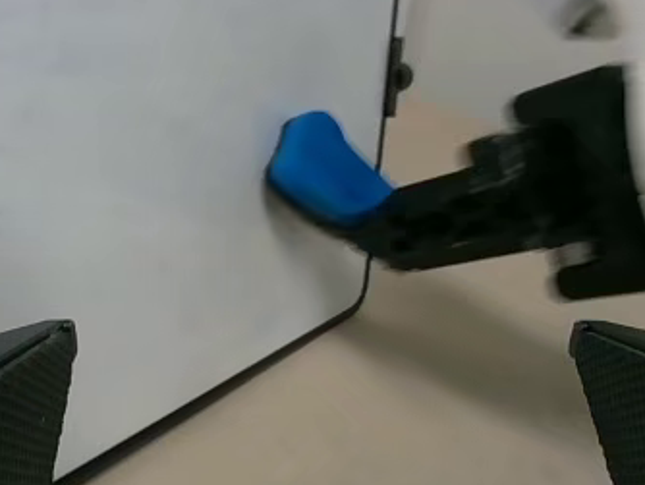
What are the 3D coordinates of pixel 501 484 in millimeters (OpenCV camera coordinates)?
(56, 77, 243)

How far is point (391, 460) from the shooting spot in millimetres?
242

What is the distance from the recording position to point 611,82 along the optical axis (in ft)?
0.66

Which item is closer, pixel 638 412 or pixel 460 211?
pixel 638 412

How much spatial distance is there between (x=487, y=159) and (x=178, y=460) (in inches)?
4.91

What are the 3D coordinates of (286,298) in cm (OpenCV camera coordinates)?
(-1.3, 2.0, 26.5)

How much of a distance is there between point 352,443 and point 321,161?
0.09 metres

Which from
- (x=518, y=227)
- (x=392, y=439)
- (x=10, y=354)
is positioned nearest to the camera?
(x=10, y=354)

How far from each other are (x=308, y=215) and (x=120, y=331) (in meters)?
0.09

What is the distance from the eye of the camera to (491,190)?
8.61 inches

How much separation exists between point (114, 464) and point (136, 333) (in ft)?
0.14

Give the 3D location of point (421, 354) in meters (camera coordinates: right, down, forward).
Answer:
(0.039, 0.044, 0.304)

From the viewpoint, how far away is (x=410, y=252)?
0.25m

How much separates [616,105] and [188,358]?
13.6cm

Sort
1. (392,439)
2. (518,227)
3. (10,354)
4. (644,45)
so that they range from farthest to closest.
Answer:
(392,439), (518,227), (644,45), (10,354)

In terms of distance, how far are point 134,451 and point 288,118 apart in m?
0.11

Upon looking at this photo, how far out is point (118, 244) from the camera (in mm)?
190

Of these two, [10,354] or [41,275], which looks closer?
[10,354]

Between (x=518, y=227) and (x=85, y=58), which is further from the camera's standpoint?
(x=518, y=227)

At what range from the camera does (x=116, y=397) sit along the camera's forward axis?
0.663ft

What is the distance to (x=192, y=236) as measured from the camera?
8.46 inches

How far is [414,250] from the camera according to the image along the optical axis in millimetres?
249

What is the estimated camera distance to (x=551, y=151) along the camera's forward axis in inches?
8.30
